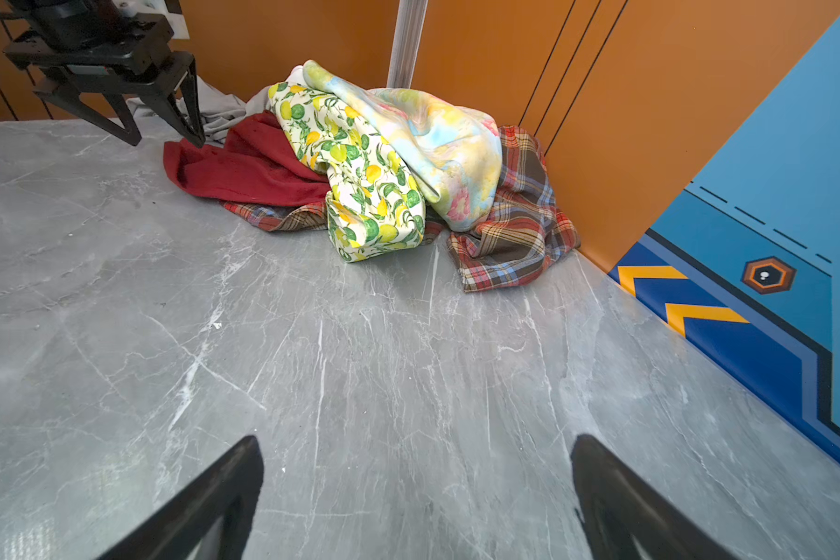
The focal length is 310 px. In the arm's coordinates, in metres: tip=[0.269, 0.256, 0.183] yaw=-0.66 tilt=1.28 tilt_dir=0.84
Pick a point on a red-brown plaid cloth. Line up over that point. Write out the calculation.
Red-brown plaid cloth: at (516, 223)
Where the gripper would land: (350, 544)
Offset right in the picture ≈ 0.167 m
Offset up in the picture ≈ 0.304 m
Picture right, in the arm's axes = (cos(yaw), sin(yaw)) = (cos(-0.66), sin(-0.66)) = (0.790, -0.613)
Picture up, in the arm's axes = (-sin(yaw), cos(yaw)) = (0.613, 0.790)
Move = offset right × picture right + offset up × picture up = 0.167 × (0.790, -0.613) + 0.304 × (0.613, 0.790) = (0.318, 0.138) m
New position = tip + move = (0.269, 0.256) + (0.318, 0.138) = (0.587, 0.394) m
Length of the move = √(0.318² + 0.138²) = 0.347 m
Lined up before the move (within 0.02 m)? 0.347 ≥ 0.02, so no
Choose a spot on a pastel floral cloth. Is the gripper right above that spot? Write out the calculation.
Pastel floral cloth: at (429, 130)
Where the gripper would land: (350, 544)
Offset right in the picture ≈ 0.039 m
Offset up in the picture ≈ 0.408 m
Picture right, in the arm's axes = (cos(yaw), sin(yaw)) = (cos(-0.66), sin(-0.66)) = (0.790, -0.613)
Picture up, in the arm's axes = (-sin(yaw), cos(yaw)) = (0.613, 0.790)
Move = offset right × picture right + offset up × picture up = 0.039 × (0.790, -0.613) + 0.408 × (0.613, 0.790) = (0.281, 0.298) m
New position = tip + move = (0.269, 0.256) + (0.281, 0.298) = (0.550, 0.554) m
Length of the move = √(0.281² + 0.298²) = 0.410 m
Lined up (within 0.02 m)? 0.410 ≥ 0.02, so no
